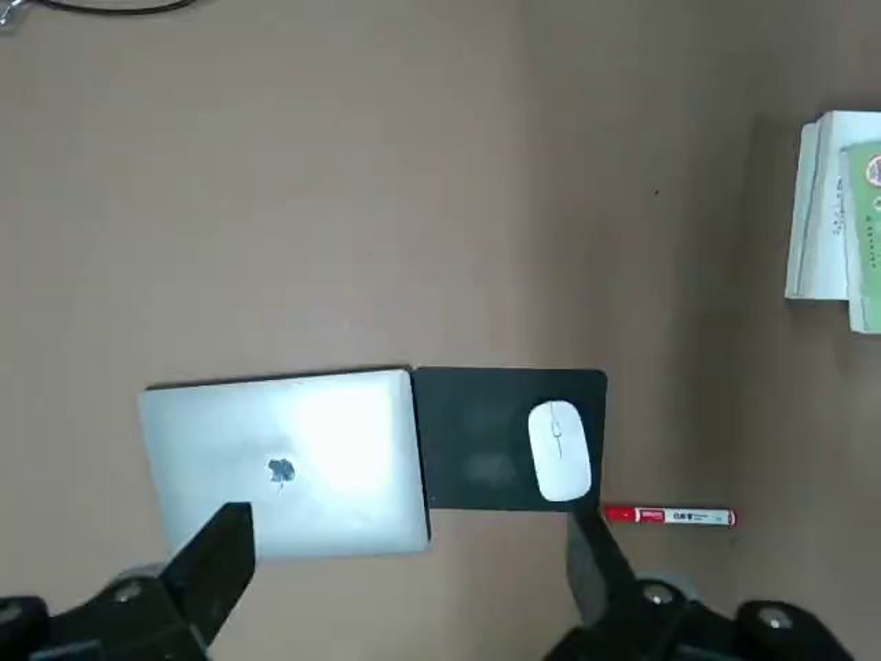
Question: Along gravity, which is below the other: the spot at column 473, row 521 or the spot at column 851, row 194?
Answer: the spot at column 473, row 521

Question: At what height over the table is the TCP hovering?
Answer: 42.1cm

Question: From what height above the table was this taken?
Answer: 56.6cm

